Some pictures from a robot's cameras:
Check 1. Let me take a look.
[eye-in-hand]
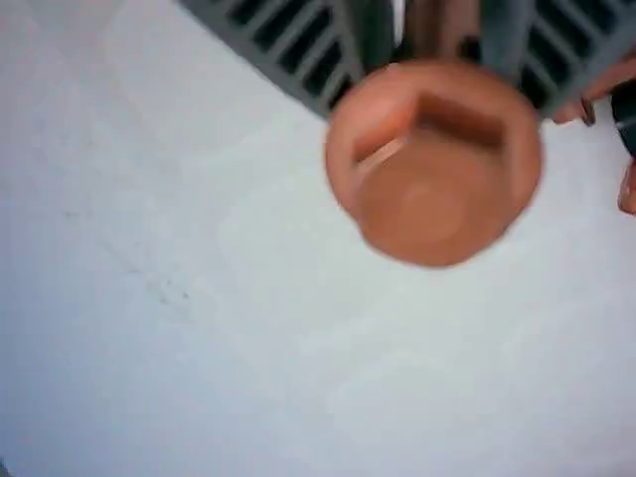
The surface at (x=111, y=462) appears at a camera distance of 0.219 m.
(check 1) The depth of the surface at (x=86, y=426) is 0.223 m.
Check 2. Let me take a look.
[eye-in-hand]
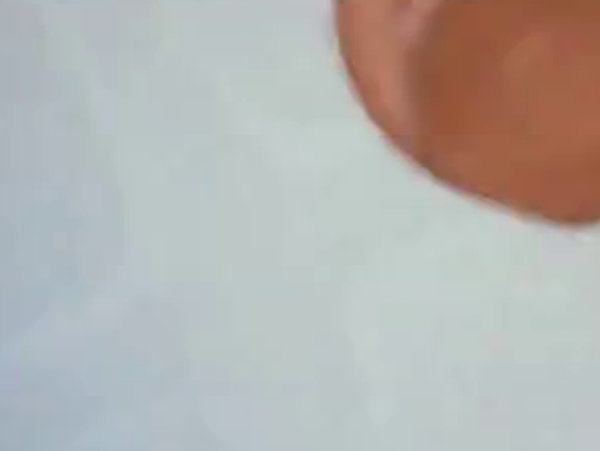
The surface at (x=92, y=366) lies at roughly 0.230 m from the camera.
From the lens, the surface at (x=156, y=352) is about 0.233 m away.
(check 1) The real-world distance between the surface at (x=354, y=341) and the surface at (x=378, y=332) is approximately 0.014 m.
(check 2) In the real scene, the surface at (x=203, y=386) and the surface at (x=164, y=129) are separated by 0.068 m, point to point.
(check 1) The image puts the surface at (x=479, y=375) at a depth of 0.238 m.
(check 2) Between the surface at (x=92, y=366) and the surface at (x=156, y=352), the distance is 0.016 m.
